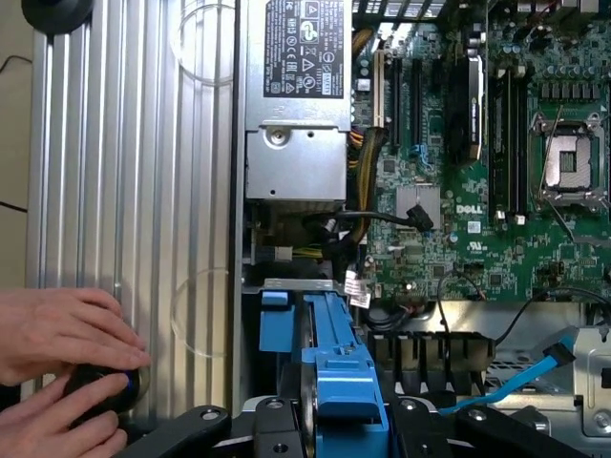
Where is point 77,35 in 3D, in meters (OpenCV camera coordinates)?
(-0.251, -0.219, 0.411)

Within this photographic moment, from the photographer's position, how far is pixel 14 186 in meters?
1.266

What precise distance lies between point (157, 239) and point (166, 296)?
0.062 meters

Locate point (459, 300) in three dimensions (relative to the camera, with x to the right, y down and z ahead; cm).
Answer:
(15.9, 6.8, 38.3)

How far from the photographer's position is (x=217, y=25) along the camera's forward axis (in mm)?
410

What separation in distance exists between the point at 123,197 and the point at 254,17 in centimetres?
25.9

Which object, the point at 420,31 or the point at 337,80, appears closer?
the point at 337,80

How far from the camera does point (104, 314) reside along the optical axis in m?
0.363

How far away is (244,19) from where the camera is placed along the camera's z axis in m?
0.234

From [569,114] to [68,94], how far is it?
53.8 centimetres

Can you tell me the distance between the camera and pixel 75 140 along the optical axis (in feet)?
1.345

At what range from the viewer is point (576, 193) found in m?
0.381

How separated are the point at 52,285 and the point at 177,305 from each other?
13.9cm

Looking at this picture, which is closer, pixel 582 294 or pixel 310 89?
pixel 310 89

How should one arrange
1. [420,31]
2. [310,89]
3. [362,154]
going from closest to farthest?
1. [310,89]
2. [362,154]
3. [420,31]

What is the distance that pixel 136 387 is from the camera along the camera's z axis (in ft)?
1.251

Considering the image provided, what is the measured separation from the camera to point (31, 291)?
1.163 ft

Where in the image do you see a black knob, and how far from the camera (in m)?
(116, 397), 0.365 m
